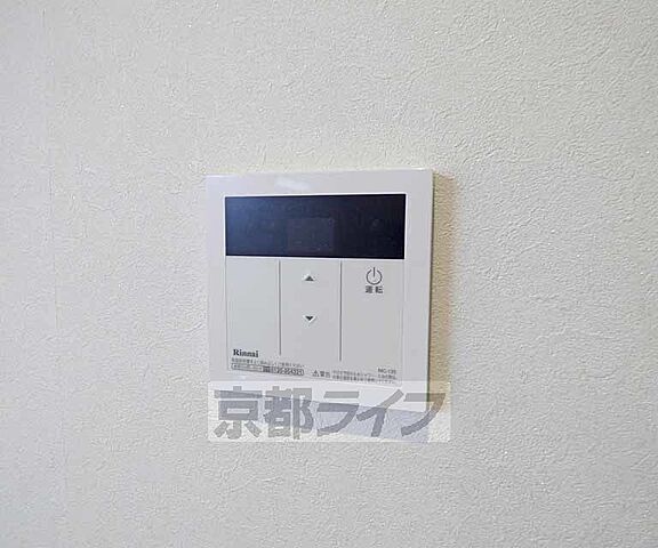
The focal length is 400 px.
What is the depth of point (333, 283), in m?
0.21
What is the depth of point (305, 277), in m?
0.21
